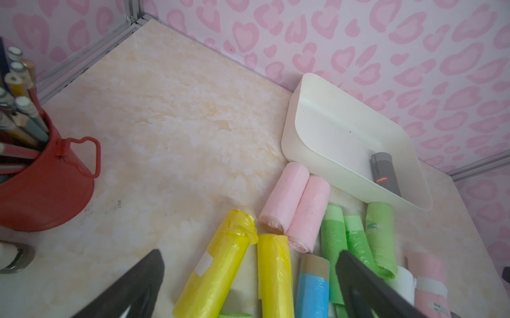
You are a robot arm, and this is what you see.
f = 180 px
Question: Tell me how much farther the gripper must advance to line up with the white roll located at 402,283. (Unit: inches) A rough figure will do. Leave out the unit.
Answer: 5

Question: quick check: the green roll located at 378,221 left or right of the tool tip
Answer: right

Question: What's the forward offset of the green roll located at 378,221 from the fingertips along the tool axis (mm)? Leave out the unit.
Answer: 208

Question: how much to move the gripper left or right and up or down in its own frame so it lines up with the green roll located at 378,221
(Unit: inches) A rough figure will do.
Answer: right by 10 and down by 7

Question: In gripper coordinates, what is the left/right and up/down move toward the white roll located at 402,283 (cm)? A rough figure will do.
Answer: right by 27 and down by 23

